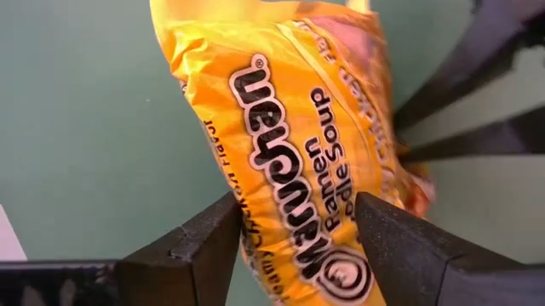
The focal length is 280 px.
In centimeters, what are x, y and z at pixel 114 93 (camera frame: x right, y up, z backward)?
(-7.7, 3.0, -13.2)

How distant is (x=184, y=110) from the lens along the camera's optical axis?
0.458 feet

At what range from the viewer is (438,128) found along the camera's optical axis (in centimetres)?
17.4

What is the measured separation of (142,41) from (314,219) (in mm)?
119

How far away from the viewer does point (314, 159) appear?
99 millimetres

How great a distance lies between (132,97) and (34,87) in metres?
0.041

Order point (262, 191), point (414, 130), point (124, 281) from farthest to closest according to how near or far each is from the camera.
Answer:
point (414, 130) > point (262, 191) > point (124, 281)

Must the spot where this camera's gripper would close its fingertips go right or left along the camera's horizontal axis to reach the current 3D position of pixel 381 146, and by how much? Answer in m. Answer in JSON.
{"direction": "right", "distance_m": 0.034}

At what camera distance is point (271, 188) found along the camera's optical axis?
9.3 cm

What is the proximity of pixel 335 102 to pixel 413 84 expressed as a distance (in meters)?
0.095

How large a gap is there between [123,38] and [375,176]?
13.4 cm

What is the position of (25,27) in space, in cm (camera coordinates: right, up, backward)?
(-11.4, 5.8, -12.4)

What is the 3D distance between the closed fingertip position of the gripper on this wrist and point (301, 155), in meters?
0.023

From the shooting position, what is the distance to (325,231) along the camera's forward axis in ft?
0.326

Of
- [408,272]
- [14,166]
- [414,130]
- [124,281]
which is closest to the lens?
[124,281]

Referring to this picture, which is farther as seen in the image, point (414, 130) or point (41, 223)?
point (414, 130)

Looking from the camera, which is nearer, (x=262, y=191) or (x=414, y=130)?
(x=262, y=191)

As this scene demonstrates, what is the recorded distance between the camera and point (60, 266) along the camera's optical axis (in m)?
0.035

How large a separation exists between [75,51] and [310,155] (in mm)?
122

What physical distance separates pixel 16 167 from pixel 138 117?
0.182 ft

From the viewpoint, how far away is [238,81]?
9.1 centimetres

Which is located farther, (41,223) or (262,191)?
(41,223)

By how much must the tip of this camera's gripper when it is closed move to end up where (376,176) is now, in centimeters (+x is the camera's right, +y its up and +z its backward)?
(3.1, 1.1, -0.1)

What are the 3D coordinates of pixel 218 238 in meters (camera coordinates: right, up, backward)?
(-0.015, -0.023, -0.075)

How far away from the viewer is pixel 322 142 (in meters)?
0.101

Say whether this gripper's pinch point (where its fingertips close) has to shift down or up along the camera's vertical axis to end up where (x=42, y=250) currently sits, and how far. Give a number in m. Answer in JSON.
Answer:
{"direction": "down", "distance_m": 0.024}

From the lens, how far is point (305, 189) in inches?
3.81
